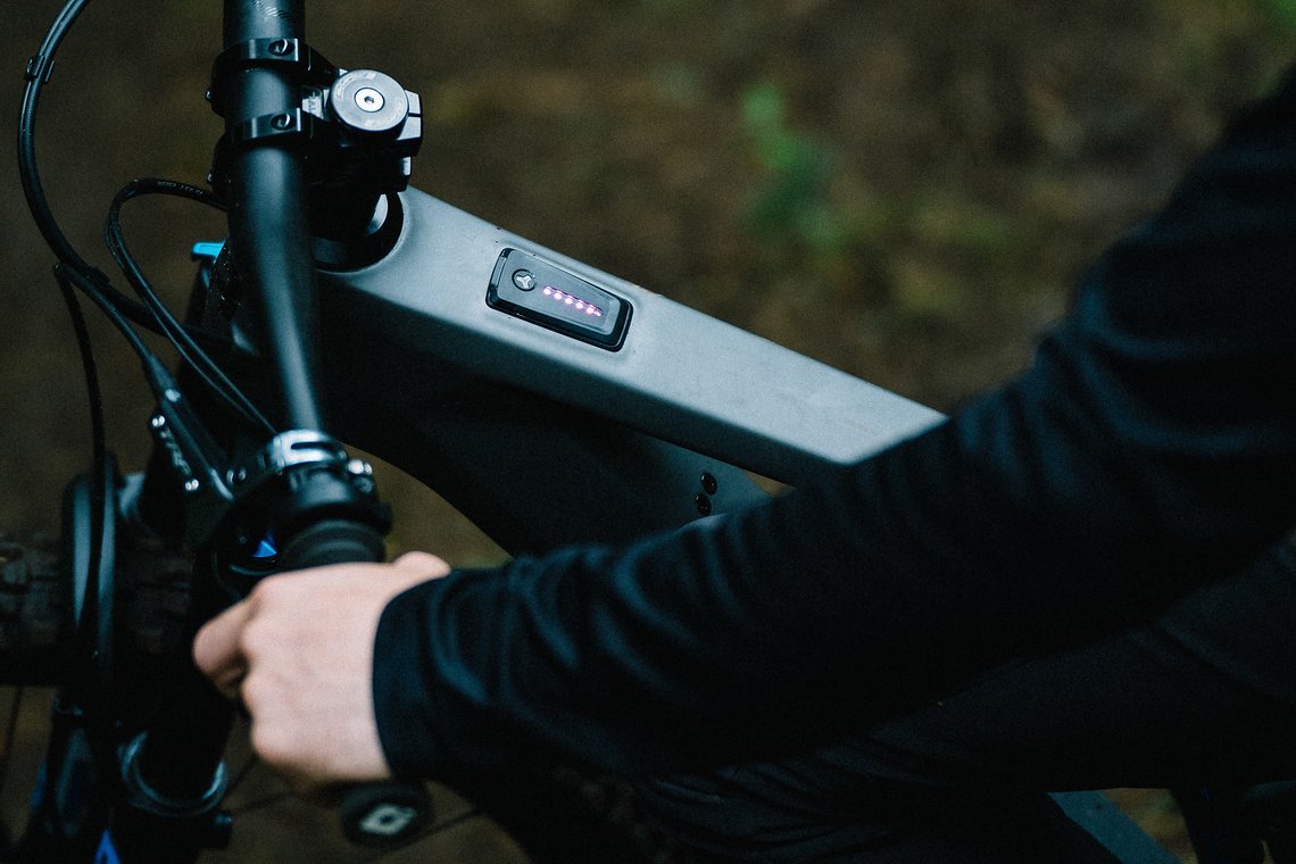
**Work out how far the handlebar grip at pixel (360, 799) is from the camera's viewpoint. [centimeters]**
67.1 cm.

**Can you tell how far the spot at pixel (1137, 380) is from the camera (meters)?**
0.641 m.

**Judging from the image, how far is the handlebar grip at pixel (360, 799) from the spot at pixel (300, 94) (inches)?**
13.4 in.

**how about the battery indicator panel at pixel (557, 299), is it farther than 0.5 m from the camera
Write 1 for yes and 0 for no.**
1

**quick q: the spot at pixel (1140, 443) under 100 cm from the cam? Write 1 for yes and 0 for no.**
1

